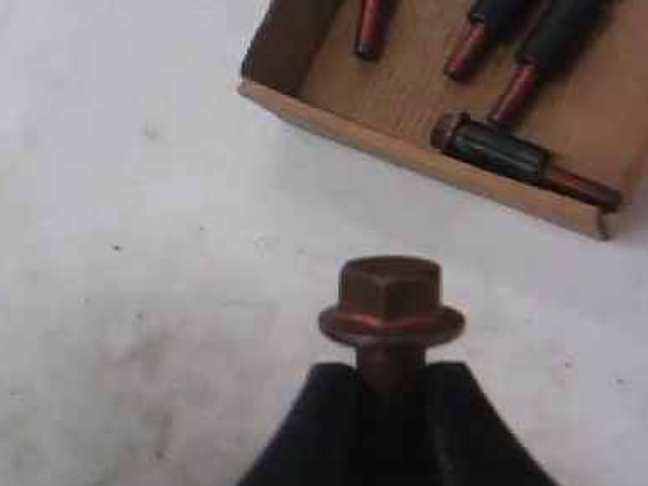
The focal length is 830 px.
> What's the camera depth reading for point (516, 204) in cm?
29.1
> Report the depth value at the copper-coloured bolt at (389, 312). Report lengths in cm.
10.5
> Depth reading at point (476, 349) in cm?
30.4
> Give me the range from the camera to point (202, 324). Report lengths in cm.
34.4
